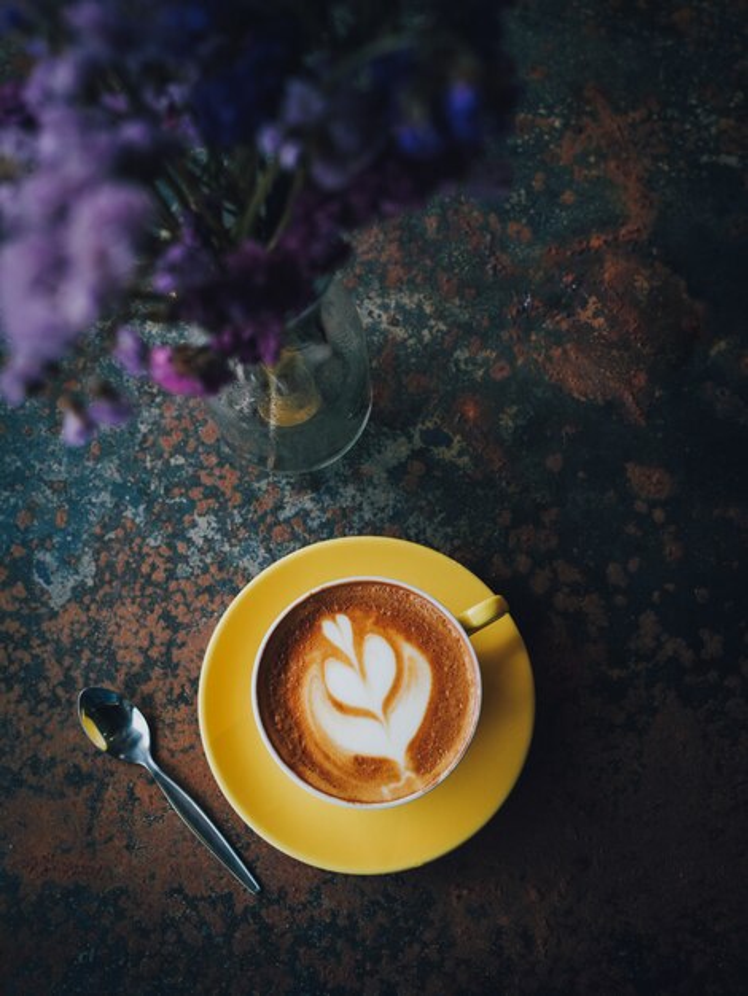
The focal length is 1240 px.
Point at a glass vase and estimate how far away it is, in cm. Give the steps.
Location: (301, 392)
Endpoints: (250, 465), (357, 311)
Size in pixels = √((357 - 250)² + (465 - 311)²) = 188 px
Actual size ≈ 8.2 cm
Distance from the camera = focal length × actual size / size in pixels = 1240 × 8.2 / 188 = 54.1 cm
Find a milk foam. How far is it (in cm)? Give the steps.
Location: (368, 692)
Endpoints: (341, 613), (403, 772)
Size in pixels = √((403 - 341)² + (772 - 613)²) = 171 px
Actual size ≈ 7.1 cm
Distance from the camera = focal length × actual size / size in pixels = 1240 × 7.1 / 171 = 51.5 cm
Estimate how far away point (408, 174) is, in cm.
37.4
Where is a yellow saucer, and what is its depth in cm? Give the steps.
Location: (330, 820)
Endpoints: (225, 613), (489, 817)
Size in pixels = √((489 - 225)² + (817 - 613)²) = 334 px
Actual size ≈ 14.2 cm
Distance from the camera = focal length × actual size / size in pixels = 1240 × 14.2 / 334 = 52.7 cm
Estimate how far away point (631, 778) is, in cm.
54.9
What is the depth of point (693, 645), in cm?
55.7
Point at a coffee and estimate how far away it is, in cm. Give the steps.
Location: (368, 691)
Endpoints: (295, 606), (441, 777)
Size in pixels = √((441 - 295)² + (777 - 606)²) = 225 px
Actual size ≈ 9.4 cm
Distance from the camera = focal length × actual size / size in pixels = 1240 × 9.4 / 225 = 51.8 cm
